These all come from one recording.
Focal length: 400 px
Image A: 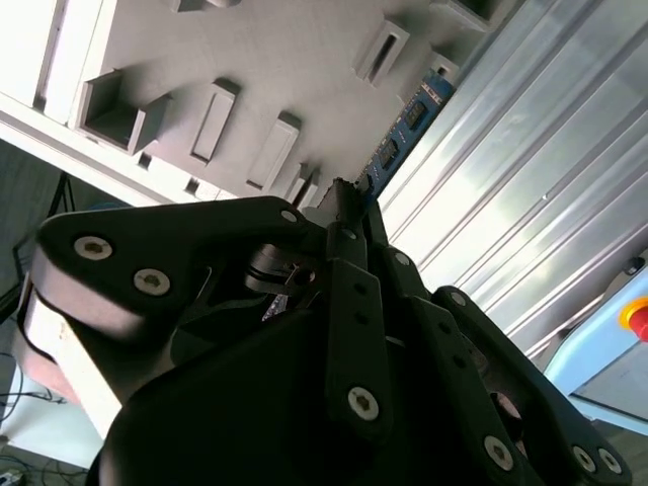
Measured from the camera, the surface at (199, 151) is 28.4 centimetres away.
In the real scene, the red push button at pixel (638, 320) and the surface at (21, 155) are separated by 148.6 centimetres, point to point.
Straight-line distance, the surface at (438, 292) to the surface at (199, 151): 21.4 centimetres.
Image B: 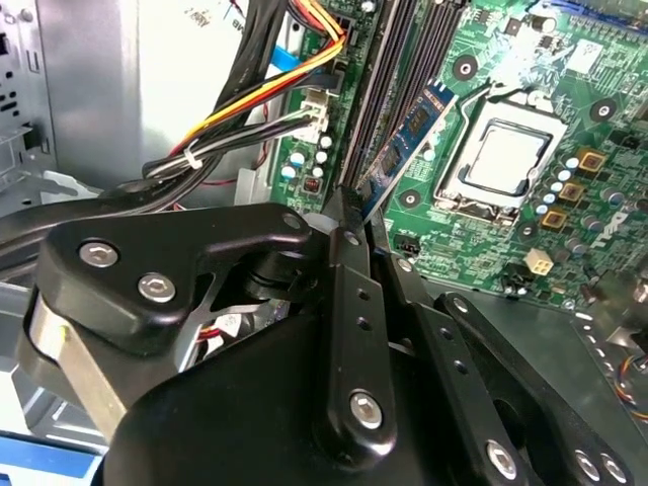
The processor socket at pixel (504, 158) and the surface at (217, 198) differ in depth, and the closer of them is the processor socket at pixel (504, 158).
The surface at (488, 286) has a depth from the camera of 26.8 centimetres.
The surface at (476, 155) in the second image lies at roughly 21.4 centimetres from the camera.
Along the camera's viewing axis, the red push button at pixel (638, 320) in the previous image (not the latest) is 30.5 centimetres out.
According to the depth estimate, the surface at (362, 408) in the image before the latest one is 6.7 centimetres from the camera.
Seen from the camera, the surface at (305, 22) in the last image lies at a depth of 15.4 centimetres.
